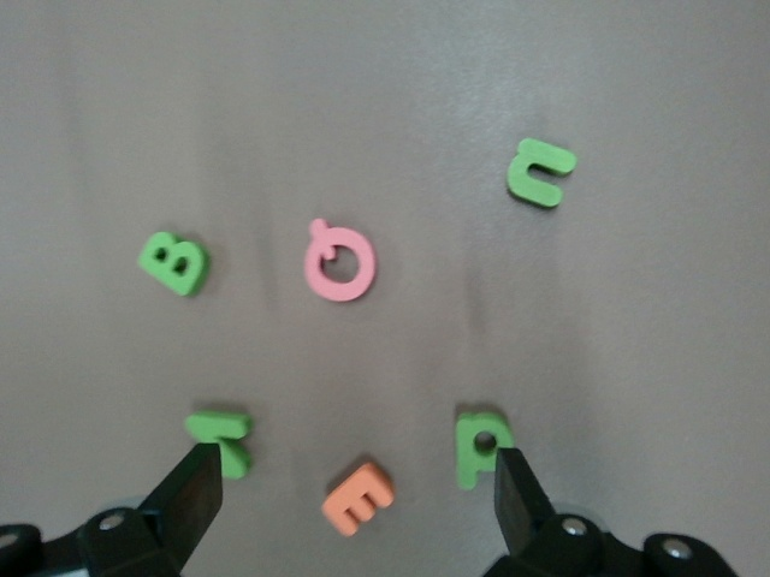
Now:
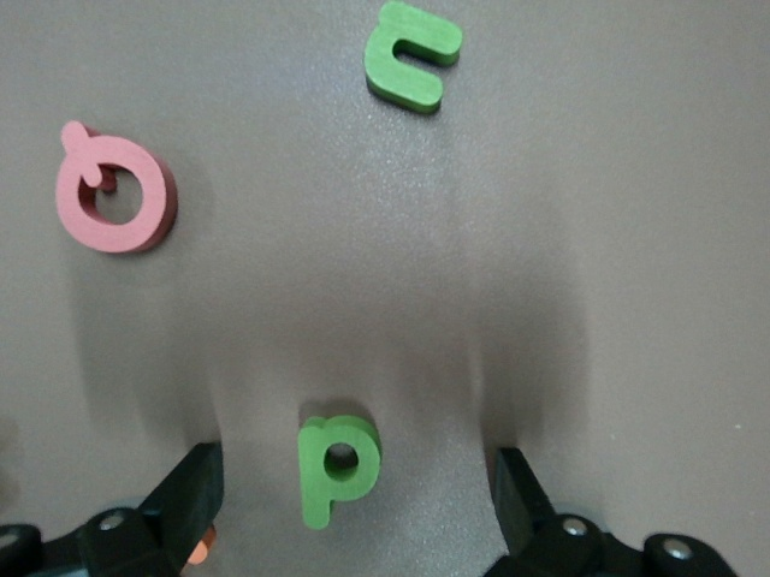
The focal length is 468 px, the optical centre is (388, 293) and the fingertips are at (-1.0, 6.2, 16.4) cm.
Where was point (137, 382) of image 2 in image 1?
[347, 384]
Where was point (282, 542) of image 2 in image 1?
[442, 497]
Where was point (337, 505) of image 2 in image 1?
[481, 474]
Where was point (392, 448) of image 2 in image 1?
[520, 437]
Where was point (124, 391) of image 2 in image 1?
[338, 390]
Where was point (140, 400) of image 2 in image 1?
[348, 396]
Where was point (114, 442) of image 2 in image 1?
[331, 424]
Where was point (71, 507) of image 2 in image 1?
[302, 464]
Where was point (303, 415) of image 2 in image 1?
[459, 411]
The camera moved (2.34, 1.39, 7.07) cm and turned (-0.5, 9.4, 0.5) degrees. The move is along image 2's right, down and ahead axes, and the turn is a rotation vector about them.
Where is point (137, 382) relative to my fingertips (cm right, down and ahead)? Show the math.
In image 1: (347, 384)
Lens distortion: small
Corrected for the turn = (347, 384) rotated by (0.5, -9.4, -0.5) degrees = (269, 383)
Disparity in x = 269 - 137 = 132 px
Pixels from centre = 269 - 388 = -119 px
Depth = (focal length * move right - pixels from centre * move ahead) / disparity = (468 * 2.34 - (-119) * 7.07) / 132 = (1095.12 - (-841.33)) / 132 = 1936.45 / 132 = 14.7 cm
Right of the camera = (x - centre x) * depth / focal length = (137 - 388) * 14.7 / 468 = -7.9 cm
Down from the camera = (y - centre y) * depth / focal length = (382 - 293) * 14.7 / 468 = 2.8 cm
Offset = (right, down, depth) - fingertips = (-7.9, 2.8, 14.7) - (-1.0, 6.2, 16.4) = (-6.9, -3.4, -1.7) cm
If I closed now, would that point be between the fingertips? no
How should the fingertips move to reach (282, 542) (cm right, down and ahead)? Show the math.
In image 1: (442, 497)
Lens distortion: small
Corrected for the turn = (442, 497) rotated by (0.5, -9.4, -0.5) degrees = (367, 491)
Disparity in x = 367 - 282 = 85 px
Pixels from centre = 367 - 388 = -21 px
Depth = (focal length * move right - pixels from centre * move ahead) / disparity = (468 * 2.34 - (-21) * 7.07) / 85 = (1095.12 - (-148.47)) / 85 = 1243.59 / 85 = 14.6 cm
Right of the camera = (x - centre x) * depth / focal length = (282 - 388) * 14.6 / 468 = -3.3 cm
Down from the camera = (y - centre y) * depth / focal length = (542 - 293) * 14.6 / 468 = 7.8 cm
Offset = (right, down, depth) - fingertips = (-3.3, 7.8, 14.6) - (-1.0, 6.2, 16.4) = (-2.3, 1.6, -1.8) cm
If I closed now, would that point be between the fingertips? maybe
